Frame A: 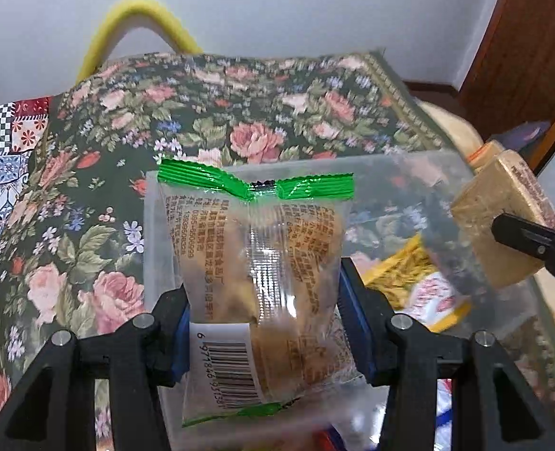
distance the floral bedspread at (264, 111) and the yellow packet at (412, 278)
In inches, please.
Going straight from the floral bedspread at (264, 111) to the yellow packet at (412, 278) covers 10.7 inches.
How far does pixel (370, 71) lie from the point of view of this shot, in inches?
The range from the camera to pixel (370, 71) is 17.8 inches.
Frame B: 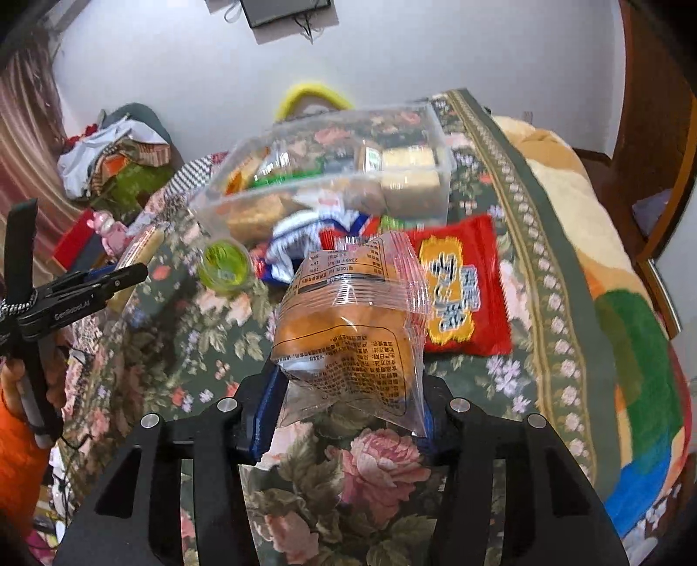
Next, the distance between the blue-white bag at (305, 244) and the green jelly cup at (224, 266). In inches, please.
Measured in 3D, the distance from the blue-white bag at (305, 244) to the green jelly cup at (224, 266) is 3.9 inches.
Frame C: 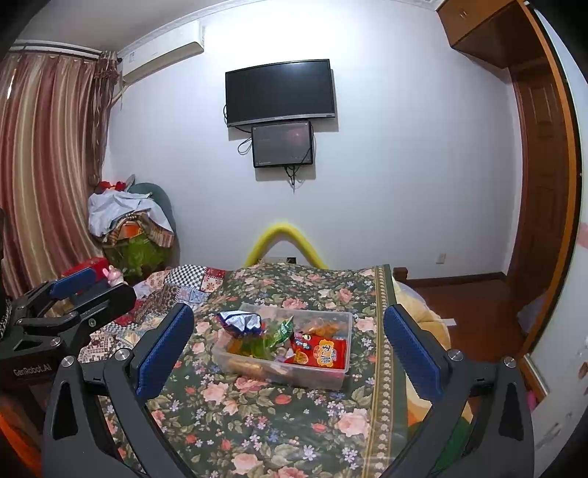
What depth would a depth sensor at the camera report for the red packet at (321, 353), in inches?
The depth of the red packet at (321, 353) is 14.7 inches.
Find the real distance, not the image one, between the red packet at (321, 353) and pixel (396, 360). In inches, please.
Measured in 3D, the distance from the red packet at (321, 353) to pixel (396, 360) is 6.4 inches.
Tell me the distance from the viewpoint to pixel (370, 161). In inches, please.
In this image, the depth of pixel (370, 161) is roughly 54.2 inches.
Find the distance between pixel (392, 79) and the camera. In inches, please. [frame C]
Along the camera's viewing axis, pixel (392, 79) is 45.0 inches out.
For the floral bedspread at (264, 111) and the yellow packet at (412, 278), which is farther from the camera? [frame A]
Depth comparison of the floral bedspread at (264, 111) and the yellow packet at (412, 278): the farther is the floral bedspread.
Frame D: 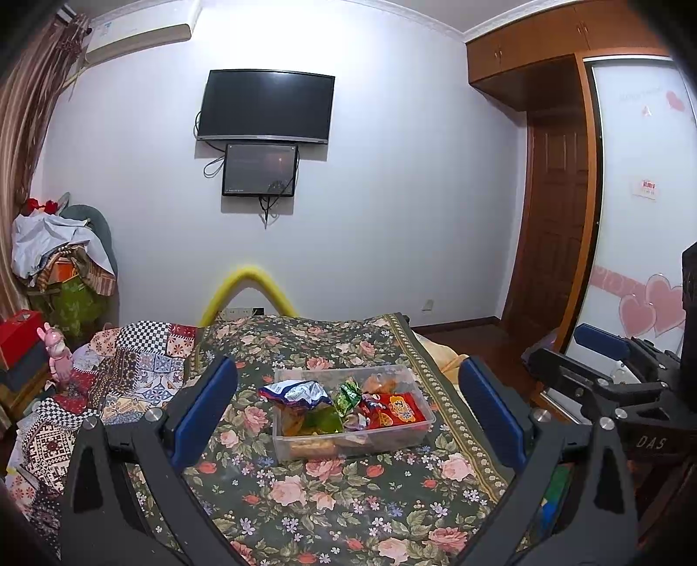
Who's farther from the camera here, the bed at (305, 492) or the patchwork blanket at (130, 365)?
Of the bed at (305, 492) and the patchwork blanket at (130, 365), the more remote from the camera is the patchwork blanket.
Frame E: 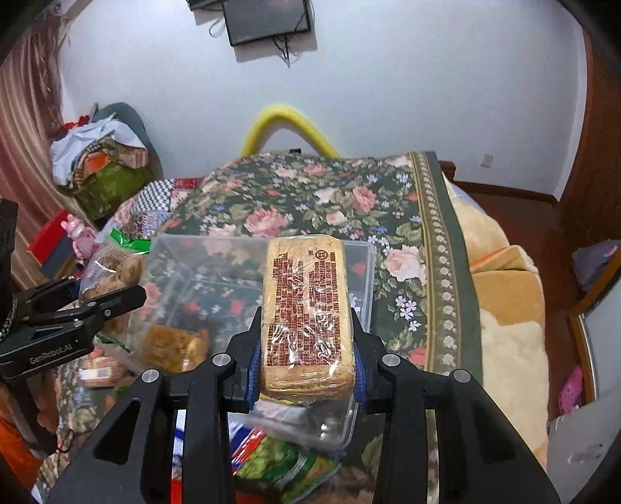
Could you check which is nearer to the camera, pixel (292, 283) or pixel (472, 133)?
When pixel (292, 283) and pixel (472, 133) are compared by distance to the camera, the closer is pixel (292, 283).
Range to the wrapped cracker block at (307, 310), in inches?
Seen from the camera, the wrapped cracker block at (307, 310) lies at a depth of 3.5 inches.
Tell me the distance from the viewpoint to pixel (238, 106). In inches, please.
From the viewpoint of this photo, pixel (238, 106) is 42.9 inches away.
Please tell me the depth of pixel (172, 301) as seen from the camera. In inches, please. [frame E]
The z-distance from the camera to pixel (172, 301) is 11.0 inches.
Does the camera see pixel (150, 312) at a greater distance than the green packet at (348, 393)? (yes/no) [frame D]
yes
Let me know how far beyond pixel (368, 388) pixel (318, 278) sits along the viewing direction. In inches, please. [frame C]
The camera's distance to pixel (318, 278) is greater than its distance to pixel (368, 388) by 20.5 inches.
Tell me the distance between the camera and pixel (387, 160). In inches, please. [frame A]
Pixel (387, 160) sits 8.1 inches from the camera.
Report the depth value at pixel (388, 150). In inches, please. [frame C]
The camera is separated from pixel (388, 150) by 52.4 inches.
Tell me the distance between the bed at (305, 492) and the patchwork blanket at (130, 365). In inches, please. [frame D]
The straight-line distance between the bed at (305, 492) and the patchwork blanket at (130, 365) is 31.4 inches.
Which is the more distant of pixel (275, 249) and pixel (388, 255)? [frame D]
Given pixel (275, 249) and pixel (388, 255), the farther one from the lens is pixel (388, 255).
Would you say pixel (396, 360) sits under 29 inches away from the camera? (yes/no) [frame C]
yes
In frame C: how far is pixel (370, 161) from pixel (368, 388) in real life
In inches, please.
Taking depth into account, pixel (368, 388) and pixel (370, 161) are 54.5 inches apart.
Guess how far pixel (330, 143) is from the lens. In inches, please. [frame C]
The depth at pixel (330, 143) is 54.3 inches.
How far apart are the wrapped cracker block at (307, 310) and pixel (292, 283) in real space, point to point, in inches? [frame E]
The 3D distance between the wrapped cracker block at (307, 310) and pixel (292, 283) comes to 0.5 inches.
